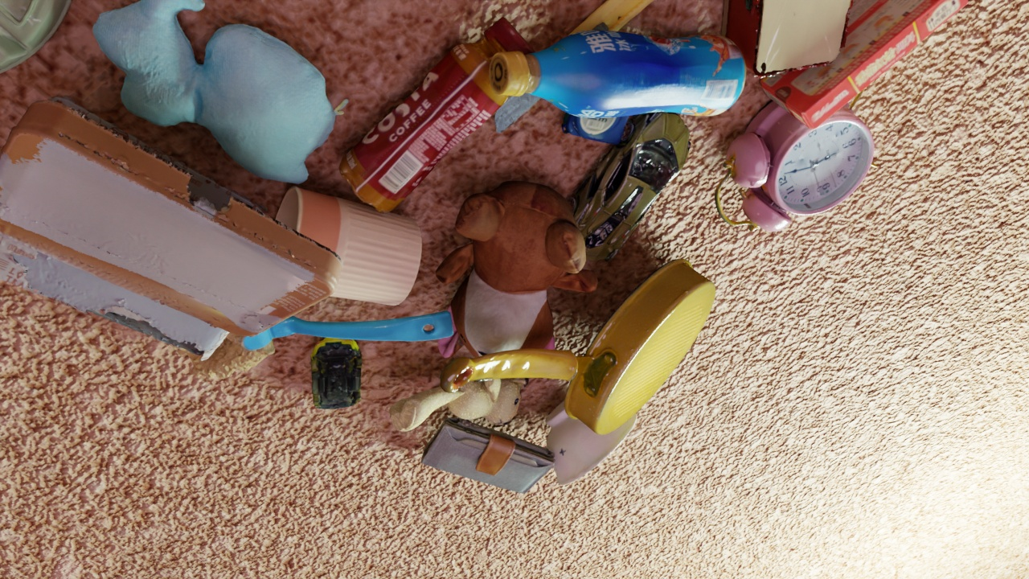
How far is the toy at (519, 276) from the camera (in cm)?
67.2
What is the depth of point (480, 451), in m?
0.801
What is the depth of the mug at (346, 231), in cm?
62.7
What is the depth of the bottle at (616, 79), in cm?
57.1
